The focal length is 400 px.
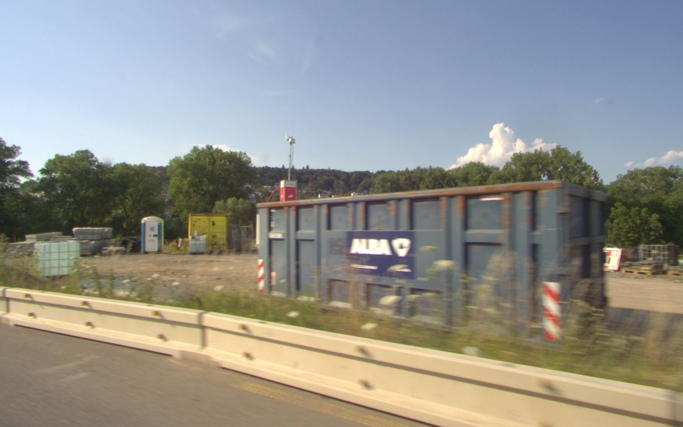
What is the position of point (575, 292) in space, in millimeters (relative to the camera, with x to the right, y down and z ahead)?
(3037, 982, 5098)

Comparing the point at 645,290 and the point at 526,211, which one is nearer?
the point at 526,211

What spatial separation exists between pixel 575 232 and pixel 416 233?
2240 mm

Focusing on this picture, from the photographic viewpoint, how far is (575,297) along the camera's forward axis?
16.1ft

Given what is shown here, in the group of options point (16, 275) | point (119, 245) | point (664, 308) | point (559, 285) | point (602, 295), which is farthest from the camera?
point (119, 245)

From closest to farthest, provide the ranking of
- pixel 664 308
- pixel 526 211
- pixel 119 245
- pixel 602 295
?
pixel 526 211 < pixel 602 295 < pixel 664 308 < pixel 119 245

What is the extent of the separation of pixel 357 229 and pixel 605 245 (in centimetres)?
425

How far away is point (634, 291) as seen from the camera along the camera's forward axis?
11736 millimetres

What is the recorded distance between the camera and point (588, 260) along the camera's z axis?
572 cm

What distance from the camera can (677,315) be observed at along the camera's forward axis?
8.07 m

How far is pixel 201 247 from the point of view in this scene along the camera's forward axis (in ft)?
86.2

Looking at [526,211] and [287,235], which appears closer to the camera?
[526,211]

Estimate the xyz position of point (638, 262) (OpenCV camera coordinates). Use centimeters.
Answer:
(1365, 217, 1797)

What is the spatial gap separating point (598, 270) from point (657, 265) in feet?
44.2

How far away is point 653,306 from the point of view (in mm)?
8961

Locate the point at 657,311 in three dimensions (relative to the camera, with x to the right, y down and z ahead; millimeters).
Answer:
(6845, 2038, 8460)

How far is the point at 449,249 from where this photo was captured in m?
5.99

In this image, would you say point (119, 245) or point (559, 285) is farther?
point (119, 245)

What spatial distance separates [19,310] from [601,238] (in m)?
9.00

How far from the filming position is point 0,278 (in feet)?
24.8

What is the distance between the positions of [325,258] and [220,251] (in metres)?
21.5

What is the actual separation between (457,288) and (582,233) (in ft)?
6.14

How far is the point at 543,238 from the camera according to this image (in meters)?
5.06
